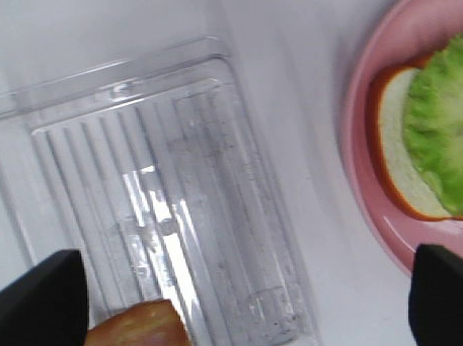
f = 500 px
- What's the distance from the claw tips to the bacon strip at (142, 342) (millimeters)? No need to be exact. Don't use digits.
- two hundred eleven millimetres
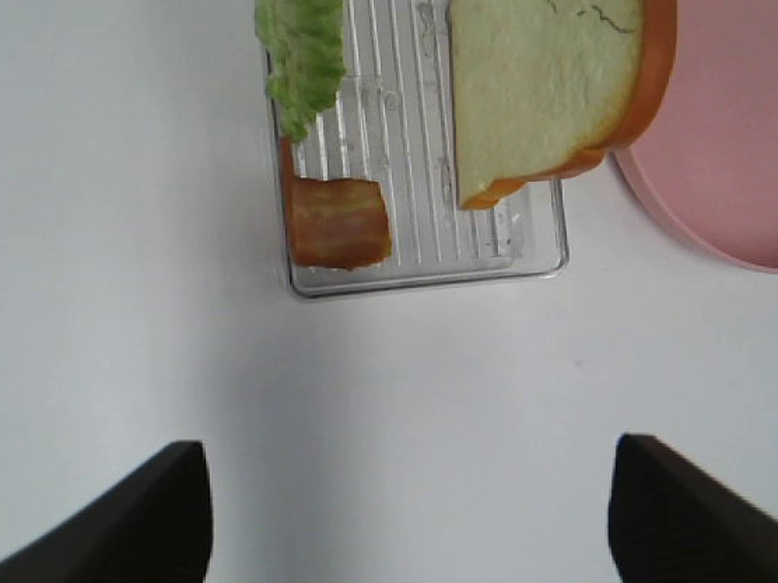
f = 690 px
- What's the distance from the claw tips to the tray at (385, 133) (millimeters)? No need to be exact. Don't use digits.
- two hundred sixty-six millimetres
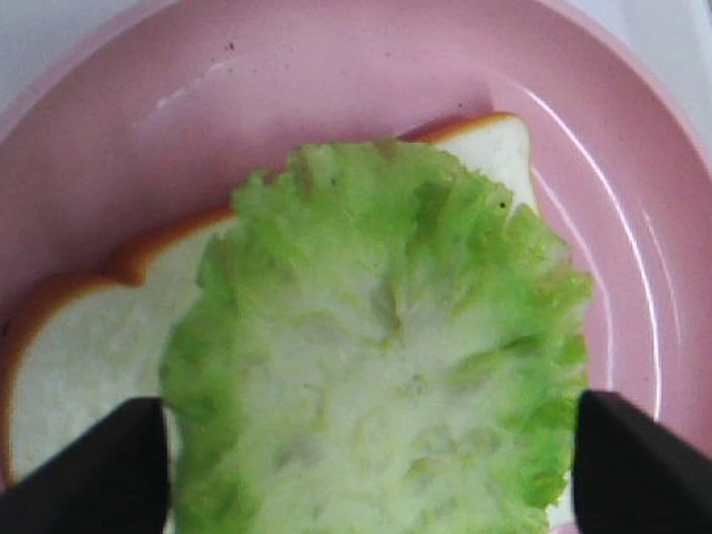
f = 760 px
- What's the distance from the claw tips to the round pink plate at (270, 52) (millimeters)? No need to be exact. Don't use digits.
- ninety-four millimetres
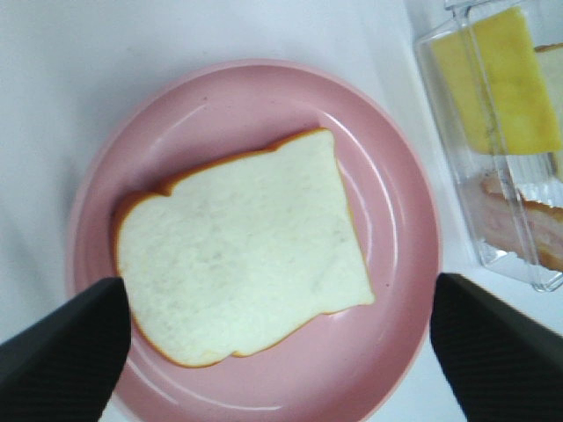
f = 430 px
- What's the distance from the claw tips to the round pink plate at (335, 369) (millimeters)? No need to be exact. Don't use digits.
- one hundred seventy-one millimetres
